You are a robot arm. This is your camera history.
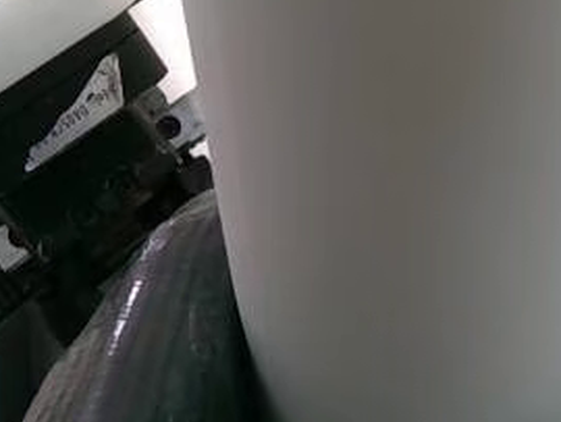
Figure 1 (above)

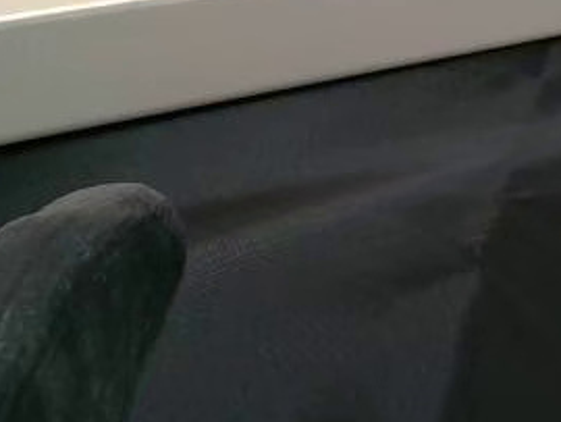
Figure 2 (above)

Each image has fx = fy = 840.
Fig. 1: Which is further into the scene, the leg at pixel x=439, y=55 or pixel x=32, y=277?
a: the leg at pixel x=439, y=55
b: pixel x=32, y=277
b: pixel x=32, y=277
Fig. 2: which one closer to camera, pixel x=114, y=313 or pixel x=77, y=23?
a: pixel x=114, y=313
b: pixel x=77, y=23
a: pixel x=114, y=313
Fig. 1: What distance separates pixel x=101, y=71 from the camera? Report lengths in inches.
6 inches.
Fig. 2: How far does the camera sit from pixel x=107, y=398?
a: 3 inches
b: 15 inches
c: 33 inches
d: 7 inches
a: 3 inches
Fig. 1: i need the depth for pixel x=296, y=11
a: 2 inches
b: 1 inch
a: 2 inches
